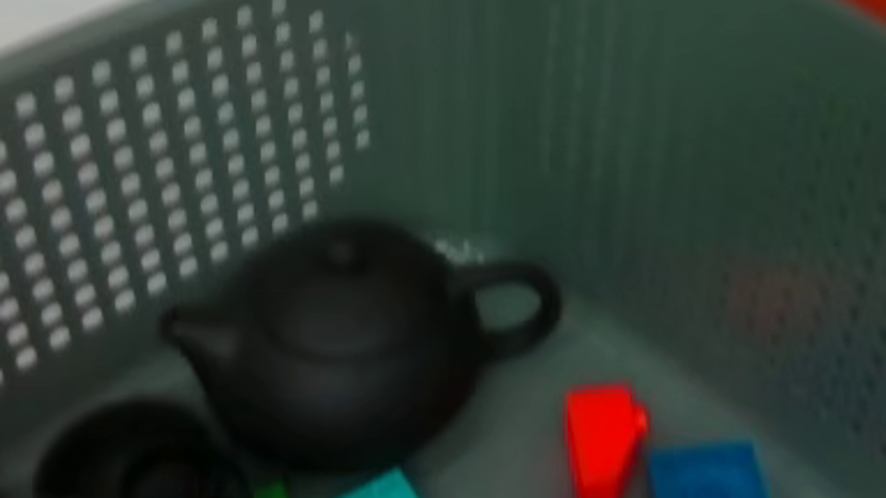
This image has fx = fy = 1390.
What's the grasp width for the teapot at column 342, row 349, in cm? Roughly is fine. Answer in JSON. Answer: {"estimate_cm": 8}
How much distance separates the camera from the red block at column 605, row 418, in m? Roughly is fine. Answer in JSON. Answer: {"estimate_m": 0.41}
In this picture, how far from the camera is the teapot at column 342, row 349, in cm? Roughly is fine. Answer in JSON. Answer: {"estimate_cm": 39}
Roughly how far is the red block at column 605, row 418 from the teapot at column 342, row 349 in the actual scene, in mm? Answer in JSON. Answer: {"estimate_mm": 80}
